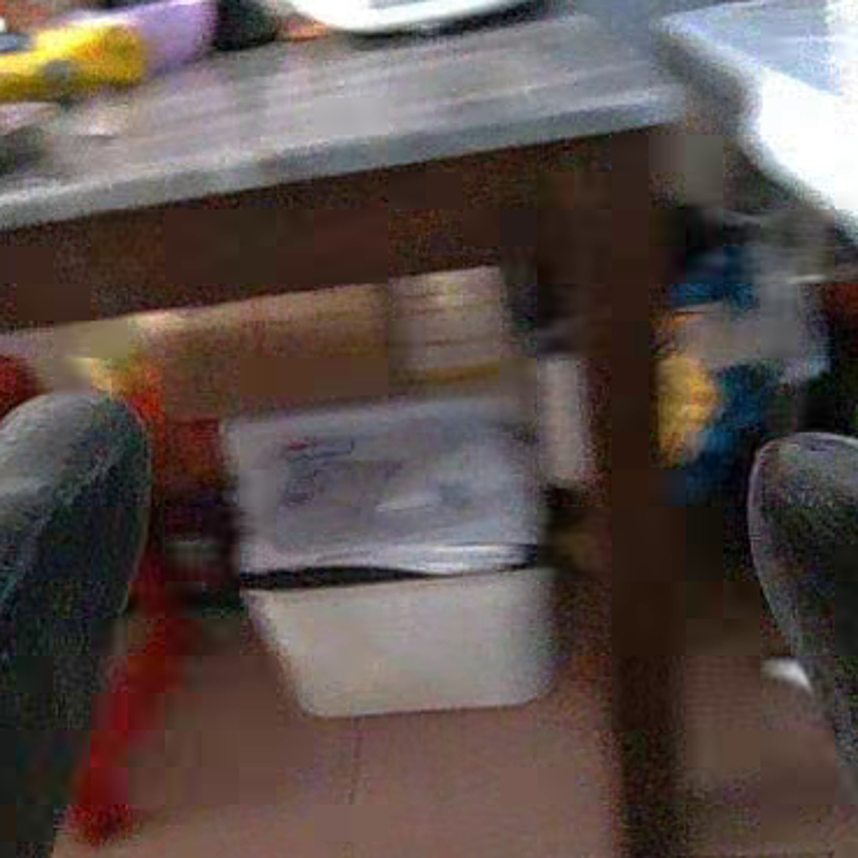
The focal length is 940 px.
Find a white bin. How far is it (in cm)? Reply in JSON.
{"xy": [463, 640], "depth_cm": 98.8}
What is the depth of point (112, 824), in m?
0.974
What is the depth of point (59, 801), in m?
0.077
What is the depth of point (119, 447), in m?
0.089
